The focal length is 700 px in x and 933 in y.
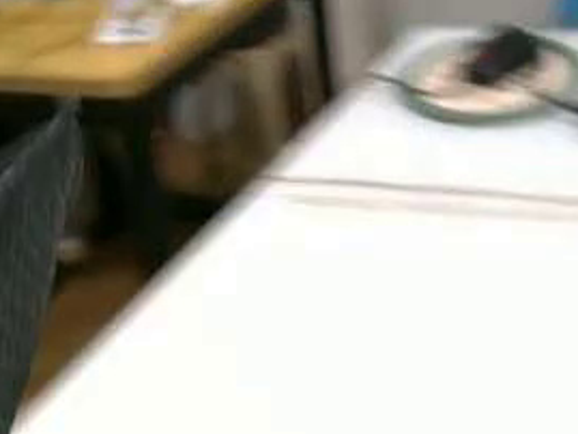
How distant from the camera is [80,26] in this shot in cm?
147.8

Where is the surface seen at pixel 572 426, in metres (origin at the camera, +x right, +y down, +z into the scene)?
(0.172, 0.094, 0.429)

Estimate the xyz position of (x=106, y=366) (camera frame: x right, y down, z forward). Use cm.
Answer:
(-14.1, 8.5, 54.8)

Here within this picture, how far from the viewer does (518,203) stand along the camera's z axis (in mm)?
616

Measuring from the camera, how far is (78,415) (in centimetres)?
51.5

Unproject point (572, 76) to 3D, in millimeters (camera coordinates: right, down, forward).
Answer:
(322, -120, 774)

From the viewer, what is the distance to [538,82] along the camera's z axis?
0.778 metres

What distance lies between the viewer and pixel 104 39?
54.27 inches

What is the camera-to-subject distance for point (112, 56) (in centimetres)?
127.6

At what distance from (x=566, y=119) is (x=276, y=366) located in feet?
1.292

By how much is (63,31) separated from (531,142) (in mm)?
1103

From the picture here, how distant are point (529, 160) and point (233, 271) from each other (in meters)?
0.296

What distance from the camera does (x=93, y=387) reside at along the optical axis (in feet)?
1.756

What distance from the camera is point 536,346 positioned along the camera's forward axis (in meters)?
0.484

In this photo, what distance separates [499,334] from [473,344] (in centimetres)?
2.0

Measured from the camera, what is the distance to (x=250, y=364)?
0.527m
